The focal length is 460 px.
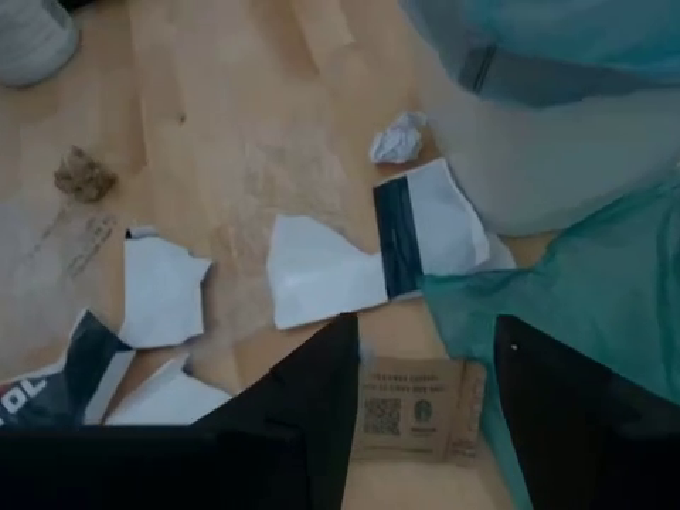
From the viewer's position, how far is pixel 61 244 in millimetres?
414

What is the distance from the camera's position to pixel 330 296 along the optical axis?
12.91 inches

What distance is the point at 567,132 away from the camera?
19.7 centimetres

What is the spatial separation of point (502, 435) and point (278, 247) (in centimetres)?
20.1

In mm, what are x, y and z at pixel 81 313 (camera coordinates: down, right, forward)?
(45, -197, 373)

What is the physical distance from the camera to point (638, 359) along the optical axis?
244 millimetres

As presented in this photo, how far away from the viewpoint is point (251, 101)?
1.435ft

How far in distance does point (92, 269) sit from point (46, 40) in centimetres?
27.9

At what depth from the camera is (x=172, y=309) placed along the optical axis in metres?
0.36

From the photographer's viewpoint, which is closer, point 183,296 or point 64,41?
point 183,296

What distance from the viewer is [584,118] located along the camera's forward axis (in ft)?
0.61

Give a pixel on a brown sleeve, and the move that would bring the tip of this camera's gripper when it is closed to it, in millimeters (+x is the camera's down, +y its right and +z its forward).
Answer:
(414, 408), offset (74, 24, 168)

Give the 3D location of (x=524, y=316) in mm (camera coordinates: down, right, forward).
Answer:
(37, 111, 267)

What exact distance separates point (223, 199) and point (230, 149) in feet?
0.17

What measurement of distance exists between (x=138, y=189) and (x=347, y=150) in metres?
0.19

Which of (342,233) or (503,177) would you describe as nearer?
(503,177)

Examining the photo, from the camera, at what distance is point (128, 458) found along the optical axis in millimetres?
38

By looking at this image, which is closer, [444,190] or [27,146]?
[444,190]
